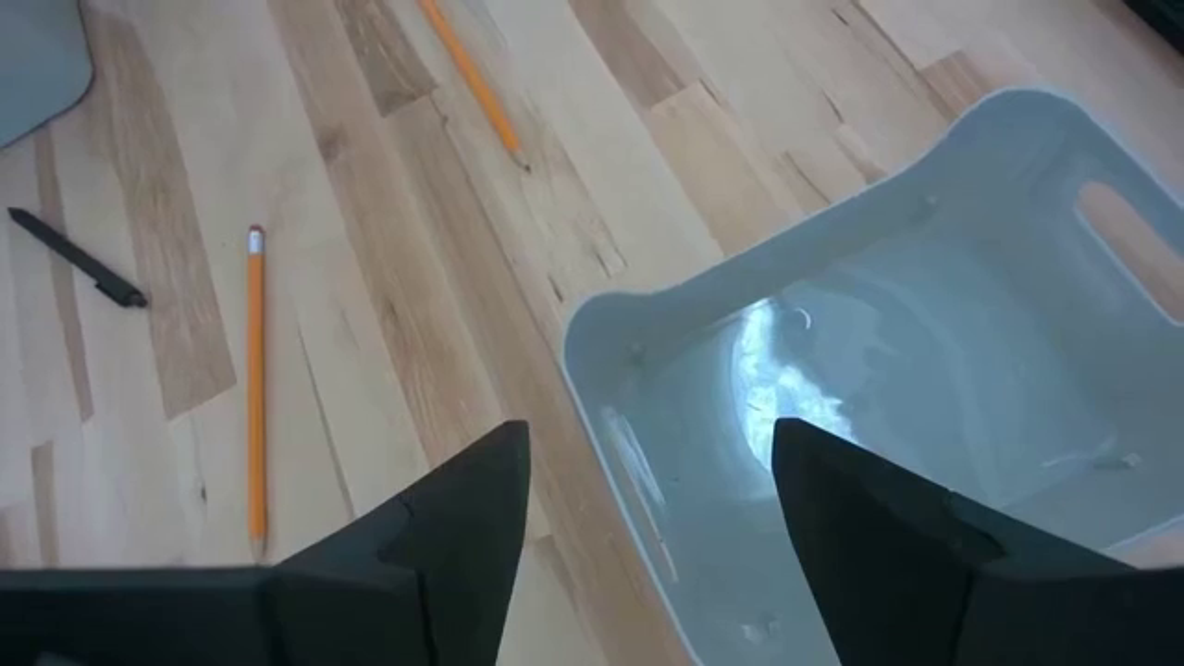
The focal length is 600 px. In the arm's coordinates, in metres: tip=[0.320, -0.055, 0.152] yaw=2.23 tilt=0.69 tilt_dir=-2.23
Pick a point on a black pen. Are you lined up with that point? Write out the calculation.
Black pen: pixel (113, 285)
Spot straight below the gripper: (692, 492)
Offset right in the picture ≈ -0.338 m
Offset up in the picture ≈ 0.121 m
Picture right, in the arm's axes = (cos(yaw), sin(yaw)) = (cos(2.23), sin(2.23)) = (-0.612, 0.790)
Picture up, in the arm's axes = (-sin(yaw), cos(yaw)) = (-0.790, -0.612)
Move = offset right * picture right + offset up * picture up = -0.338 * (-0.612, 0.790) + 0.121 * (-0.790, -0.612) = (0.111, -0.341) m
Goal = tip + move = (0.320, -0.055) + (0.111, -0.341) = (0.431, -0.396) m
Length of the move = sqrt(0.111^2 + (-0.341)^2) = 0.359 m
Lined up (within 0.02 m)? 0.359 >= 0.02, so no
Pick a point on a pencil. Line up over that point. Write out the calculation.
Pencil: pixel (467, 65)
Spot straight below the gripper: (692, 492)
Offset right in the picture ≈ -0.122 m
Offset up in the picture ≈ 0.248 m
Picture right, in the arm's axes = (cos(yaw), sin(yaw)) = (cos(2.23), sin(2.23)) = (-0.612, 0.790)
Picture up, in the arm's axes = (-sin(yaw), cos(yaw)) = (-0.790, -0.612)
Move = offset right * picture right + offset up * picture up = -0.122 * (-0.612, 0.790) + 0.248 * (-0.790, -0.612) = (-0.121, -0.248) m
Goal = tip + move = (0.320, -0.055) + (-0.121, -0.248) = (0.199, -0.303) m
Length of the move = sqrt((-0.121)^2 + (-0.248)^2) = 0.276 m
Lined up already (within 0.02 m)? 0.276 >= 0.02, so no
